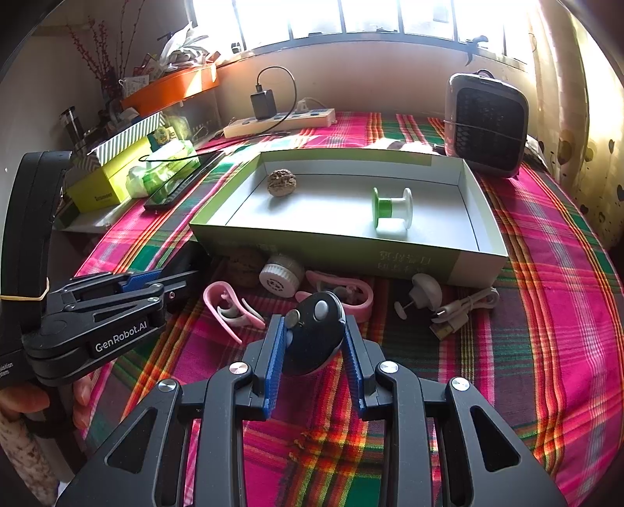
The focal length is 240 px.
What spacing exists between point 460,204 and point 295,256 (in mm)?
174

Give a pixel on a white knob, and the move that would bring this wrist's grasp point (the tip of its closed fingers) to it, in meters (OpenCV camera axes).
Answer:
(424, 290), offset (0.065, -0.020, -0.001)

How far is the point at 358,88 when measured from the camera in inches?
18.56

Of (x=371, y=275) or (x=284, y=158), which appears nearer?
(x=371, y=275)

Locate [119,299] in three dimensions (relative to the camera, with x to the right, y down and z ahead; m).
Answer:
(-0.106, 0.021, 0.102)

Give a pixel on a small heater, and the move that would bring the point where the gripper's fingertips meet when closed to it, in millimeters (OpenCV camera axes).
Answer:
(486, 120), offset (212, -207, 63)

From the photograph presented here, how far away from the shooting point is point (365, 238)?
5.48 inches

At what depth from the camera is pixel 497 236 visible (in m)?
0.129

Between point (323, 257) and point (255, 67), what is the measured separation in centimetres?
63.6

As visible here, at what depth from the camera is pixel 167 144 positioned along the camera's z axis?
364 millimetres

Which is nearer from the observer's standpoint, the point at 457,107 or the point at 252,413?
the point at 252,413

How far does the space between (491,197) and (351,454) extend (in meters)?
0.279

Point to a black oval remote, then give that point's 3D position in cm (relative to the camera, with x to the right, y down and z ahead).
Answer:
[314, 337], at (0.2, 3.5, 10.7)

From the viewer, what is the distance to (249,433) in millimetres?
104

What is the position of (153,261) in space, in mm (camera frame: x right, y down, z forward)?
(-168, 0, 218)

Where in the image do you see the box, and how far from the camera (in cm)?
[350, 249], 15.0 cm

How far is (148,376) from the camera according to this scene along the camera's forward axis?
0.131 meters

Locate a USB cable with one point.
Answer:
(463, 308)

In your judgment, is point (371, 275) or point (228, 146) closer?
point (371, 275)

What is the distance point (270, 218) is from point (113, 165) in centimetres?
39.5

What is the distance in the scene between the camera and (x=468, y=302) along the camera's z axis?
129mm

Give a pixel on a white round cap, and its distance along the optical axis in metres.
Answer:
(278, 276), 0.147 metres

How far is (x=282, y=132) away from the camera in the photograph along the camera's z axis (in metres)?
0.440
